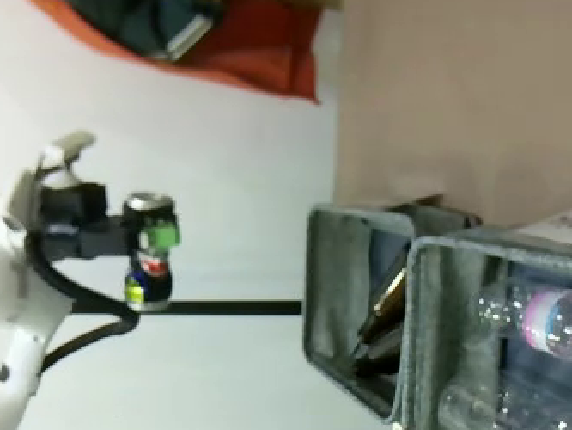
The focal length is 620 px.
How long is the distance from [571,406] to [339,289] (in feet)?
1.456

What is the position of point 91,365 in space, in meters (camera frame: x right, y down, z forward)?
(-0.459, 0.348, 1.397)

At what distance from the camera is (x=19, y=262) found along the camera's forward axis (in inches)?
28.61

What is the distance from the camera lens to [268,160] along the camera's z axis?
4.165 feet

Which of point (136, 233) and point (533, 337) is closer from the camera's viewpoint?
point (533, 337)

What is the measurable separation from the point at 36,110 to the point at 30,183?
1.593 ft

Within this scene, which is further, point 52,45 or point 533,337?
point 52,45

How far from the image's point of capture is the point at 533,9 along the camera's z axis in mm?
540

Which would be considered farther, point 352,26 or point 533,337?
point 352,26

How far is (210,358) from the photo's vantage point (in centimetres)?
144.6

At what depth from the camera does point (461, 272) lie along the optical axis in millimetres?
548

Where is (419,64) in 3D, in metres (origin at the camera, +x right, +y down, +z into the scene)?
(0.162, -0.186, 0.741)

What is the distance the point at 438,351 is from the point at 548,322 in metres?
0.135

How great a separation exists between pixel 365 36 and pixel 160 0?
1.462 feet

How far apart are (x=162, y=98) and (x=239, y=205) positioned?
26.9 centimetres

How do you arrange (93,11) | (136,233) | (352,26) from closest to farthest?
(136,233) < (352,26) < (93,11)

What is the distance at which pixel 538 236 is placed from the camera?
0.428 m

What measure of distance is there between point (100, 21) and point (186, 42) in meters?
0.167

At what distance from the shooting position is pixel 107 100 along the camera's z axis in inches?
45.68

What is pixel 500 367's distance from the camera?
1.815ft

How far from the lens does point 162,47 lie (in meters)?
1.147

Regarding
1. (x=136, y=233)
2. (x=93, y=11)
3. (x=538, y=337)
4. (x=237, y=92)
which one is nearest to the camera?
(x=538, y=337)

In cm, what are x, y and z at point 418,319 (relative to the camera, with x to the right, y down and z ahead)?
(11.9, 9.2, 54.7)
